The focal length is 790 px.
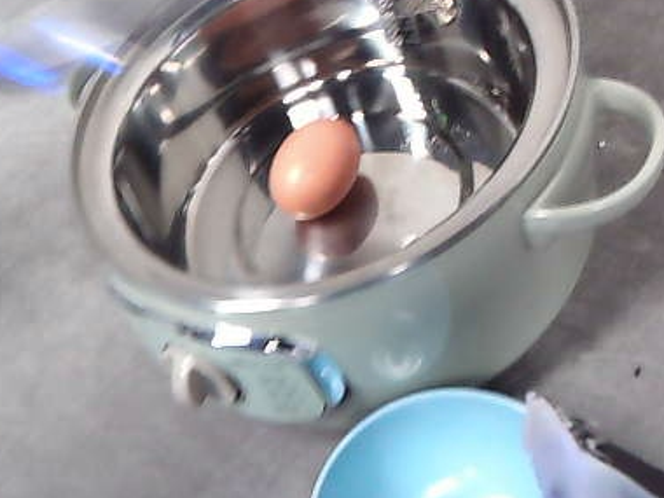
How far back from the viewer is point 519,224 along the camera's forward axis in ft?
1.019

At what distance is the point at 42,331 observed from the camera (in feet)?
1.653

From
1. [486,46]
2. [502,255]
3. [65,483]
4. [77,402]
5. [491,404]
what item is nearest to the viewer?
[502,255]

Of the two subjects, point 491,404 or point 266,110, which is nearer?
point 491,404

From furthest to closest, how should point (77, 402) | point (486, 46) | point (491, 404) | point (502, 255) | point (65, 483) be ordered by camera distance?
point (77, 402) > point (65, 483) > point (486, 46) > point (491, 404) > point (502, 255)

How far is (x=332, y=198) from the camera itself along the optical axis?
416 mm

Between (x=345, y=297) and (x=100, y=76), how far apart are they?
7.78 inches

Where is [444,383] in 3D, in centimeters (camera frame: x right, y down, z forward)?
(5.0, 6.0, 35.6)

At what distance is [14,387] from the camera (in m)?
0.482

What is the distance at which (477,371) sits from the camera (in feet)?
1.187

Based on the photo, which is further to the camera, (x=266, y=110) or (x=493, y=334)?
(x=266, y=110)

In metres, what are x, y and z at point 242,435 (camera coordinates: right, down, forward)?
(-0.049, 0.102, 0.422)

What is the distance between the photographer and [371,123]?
1.536 feet

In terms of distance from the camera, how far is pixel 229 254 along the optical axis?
1.446 ft

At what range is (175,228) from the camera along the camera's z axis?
0.419 metres

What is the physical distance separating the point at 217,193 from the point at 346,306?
7.13 inches

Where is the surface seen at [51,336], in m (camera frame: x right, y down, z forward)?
(-0.182, 0.057, 0.499)

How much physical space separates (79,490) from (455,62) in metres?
0.310

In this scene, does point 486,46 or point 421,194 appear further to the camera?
point 421,194

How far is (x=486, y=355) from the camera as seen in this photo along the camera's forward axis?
35.6 cm

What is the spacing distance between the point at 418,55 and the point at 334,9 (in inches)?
2.02

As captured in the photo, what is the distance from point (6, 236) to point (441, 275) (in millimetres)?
384

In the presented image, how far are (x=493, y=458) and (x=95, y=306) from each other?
276mm
